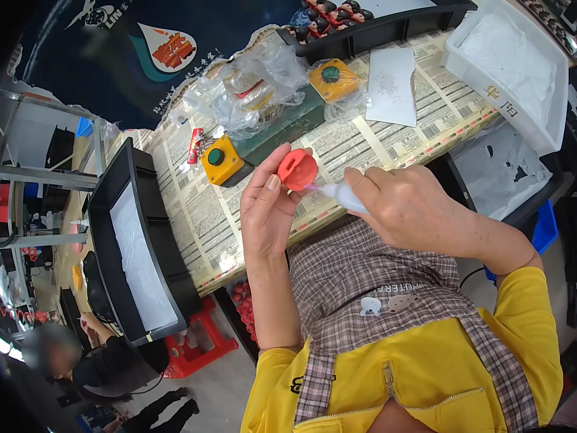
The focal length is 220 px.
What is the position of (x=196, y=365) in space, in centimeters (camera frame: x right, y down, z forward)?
(-54.0, 82.0, 96.8)

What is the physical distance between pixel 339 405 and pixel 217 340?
51.12 inches

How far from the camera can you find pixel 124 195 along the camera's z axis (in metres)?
0.541

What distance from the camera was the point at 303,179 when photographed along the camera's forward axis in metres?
0.274

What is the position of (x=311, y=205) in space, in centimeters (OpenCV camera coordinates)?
(3.9, -1.9, 36.9)

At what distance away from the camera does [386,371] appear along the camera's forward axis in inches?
7.36

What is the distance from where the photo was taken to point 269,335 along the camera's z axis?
340mm

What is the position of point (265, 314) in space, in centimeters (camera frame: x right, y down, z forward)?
(-3.9, 15.6, 33.2)

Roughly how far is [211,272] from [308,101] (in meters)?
0.367

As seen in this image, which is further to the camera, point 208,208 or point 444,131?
point 208,208

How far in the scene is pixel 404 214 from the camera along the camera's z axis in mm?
167

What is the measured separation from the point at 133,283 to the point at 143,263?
9.1 cm

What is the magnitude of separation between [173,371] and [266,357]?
107.1cm

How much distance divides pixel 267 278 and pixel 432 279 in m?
0.349

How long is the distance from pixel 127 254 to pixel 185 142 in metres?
0.365

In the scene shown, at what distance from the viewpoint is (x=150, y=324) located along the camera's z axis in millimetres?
498

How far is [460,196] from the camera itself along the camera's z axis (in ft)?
1.346

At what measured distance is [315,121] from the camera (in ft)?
1.163

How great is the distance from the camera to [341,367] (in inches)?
8.68
